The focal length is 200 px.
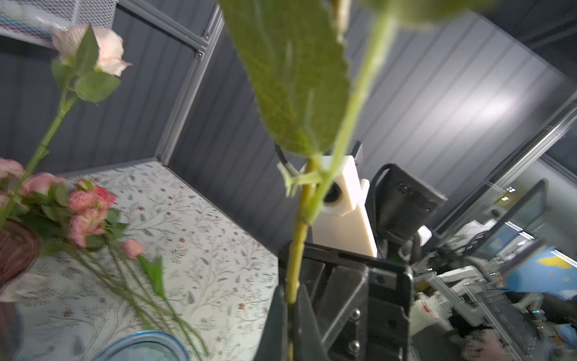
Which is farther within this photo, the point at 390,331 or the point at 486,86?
the point at 486,86

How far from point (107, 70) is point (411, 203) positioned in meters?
0.421

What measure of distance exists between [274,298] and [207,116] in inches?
32.66

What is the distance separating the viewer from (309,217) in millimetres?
85

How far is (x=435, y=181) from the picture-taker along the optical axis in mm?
669

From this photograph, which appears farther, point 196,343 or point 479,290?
point 479,290

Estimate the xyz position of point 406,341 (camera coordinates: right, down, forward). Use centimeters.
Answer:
(7.9, 10.1, 13.6)

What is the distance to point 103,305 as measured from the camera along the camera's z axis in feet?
1.293

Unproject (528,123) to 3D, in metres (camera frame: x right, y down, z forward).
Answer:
(0.686, -0.153, 0.582)

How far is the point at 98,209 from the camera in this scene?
0.453 meters

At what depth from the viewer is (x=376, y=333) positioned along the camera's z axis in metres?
0.145

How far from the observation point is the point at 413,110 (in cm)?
63.5

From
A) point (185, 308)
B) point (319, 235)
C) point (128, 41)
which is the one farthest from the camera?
point (128, 41)

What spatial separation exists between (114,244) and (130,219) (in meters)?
0.090

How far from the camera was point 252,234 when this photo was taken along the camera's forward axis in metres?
0.870

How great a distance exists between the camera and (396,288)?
0.465 ft

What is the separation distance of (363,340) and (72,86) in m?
0.406

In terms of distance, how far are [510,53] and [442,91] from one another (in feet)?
0.563

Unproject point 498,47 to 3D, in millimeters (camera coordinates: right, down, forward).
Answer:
(577, -340, 559)

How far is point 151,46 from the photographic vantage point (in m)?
0.580

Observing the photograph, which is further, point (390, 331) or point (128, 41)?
point (128, 41)

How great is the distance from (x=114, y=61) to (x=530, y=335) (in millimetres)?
1069

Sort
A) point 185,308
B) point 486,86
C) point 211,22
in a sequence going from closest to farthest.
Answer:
point 185,308 < point 486,86 < point 211,22
